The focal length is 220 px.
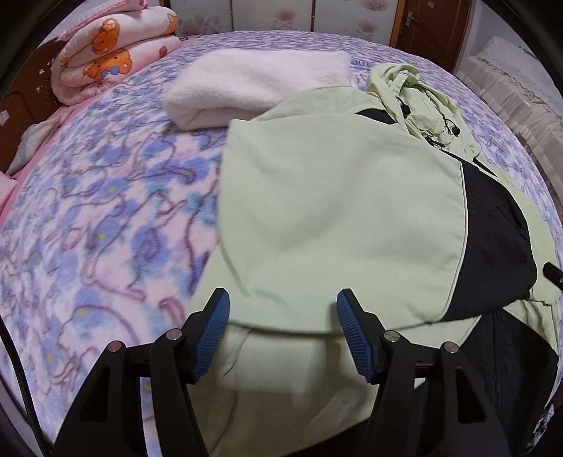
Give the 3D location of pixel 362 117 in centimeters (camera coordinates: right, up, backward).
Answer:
(8.9, 13.0, -19.5)

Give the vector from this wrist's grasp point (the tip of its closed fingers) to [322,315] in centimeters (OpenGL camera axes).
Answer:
(2.7, -1.4, 0.2)

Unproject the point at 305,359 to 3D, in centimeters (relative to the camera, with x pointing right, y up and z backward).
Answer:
(1.6, -7.4, -11.8)

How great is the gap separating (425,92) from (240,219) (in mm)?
527

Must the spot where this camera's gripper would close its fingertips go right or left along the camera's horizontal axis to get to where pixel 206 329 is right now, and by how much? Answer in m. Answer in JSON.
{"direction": "left", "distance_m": 0.029}

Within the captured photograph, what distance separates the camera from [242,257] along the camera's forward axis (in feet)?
0.462

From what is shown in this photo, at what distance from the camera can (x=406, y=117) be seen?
246 millimetres

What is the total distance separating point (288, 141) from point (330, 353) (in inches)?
7.32

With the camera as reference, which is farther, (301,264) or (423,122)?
(423,122)

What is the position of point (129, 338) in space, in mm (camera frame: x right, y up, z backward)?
(-117, -77, -125)

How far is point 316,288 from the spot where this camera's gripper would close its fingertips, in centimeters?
2.4

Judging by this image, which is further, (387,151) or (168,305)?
(387,151)

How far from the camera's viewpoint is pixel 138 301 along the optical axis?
141mm

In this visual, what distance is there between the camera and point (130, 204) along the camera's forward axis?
0.622ft

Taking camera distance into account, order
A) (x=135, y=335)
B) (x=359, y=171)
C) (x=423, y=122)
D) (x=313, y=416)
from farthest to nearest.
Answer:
(x=423, y=122) → (x=359, y=171) → (x=135, y=335) → (x=313, y=416)

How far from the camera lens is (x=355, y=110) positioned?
0.201m

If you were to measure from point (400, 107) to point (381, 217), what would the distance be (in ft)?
0.705

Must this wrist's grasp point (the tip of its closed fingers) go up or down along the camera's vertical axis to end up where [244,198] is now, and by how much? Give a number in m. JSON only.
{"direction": "up", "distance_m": 0.065}

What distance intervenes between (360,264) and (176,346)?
130mm

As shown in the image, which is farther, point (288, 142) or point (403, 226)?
point (288, 142)

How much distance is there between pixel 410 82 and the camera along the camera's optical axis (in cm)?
32.7

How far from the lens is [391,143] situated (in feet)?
0.646

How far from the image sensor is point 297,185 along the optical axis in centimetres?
16.7

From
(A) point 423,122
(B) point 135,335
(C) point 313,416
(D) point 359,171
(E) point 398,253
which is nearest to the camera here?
(C) point 313,416

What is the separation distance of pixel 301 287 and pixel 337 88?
0.753 ft

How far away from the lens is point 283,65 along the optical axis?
0.781ft
